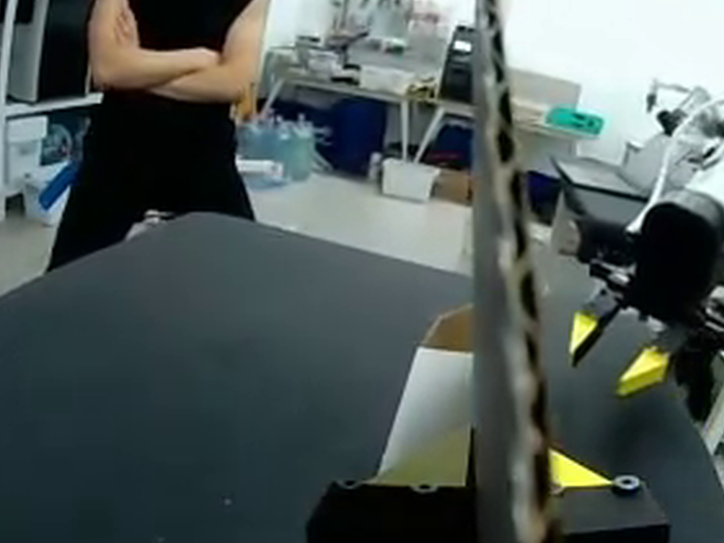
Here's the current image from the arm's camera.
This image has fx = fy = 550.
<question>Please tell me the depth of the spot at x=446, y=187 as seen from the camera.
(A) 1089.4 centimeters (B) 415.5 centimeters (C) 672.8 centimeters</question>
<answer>B</answer>
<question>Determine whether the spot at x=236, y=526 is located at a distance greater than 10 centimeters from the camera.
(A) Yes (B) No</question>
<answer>A</answer>
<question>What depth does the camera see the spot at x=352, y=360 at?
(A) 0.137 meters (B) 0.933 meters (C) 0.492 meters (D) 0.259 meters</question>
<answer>C</answer>
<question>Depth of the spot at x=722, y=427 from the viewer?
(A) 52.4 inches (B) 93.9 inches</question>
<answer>A</answer>
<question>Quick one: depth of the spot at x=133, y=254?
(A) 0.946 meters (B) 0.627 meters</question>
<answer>B</answer>
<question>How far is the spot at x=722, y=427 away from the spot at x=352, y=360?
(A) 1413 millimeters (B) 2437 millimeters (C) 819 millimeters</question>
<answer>A</answer>
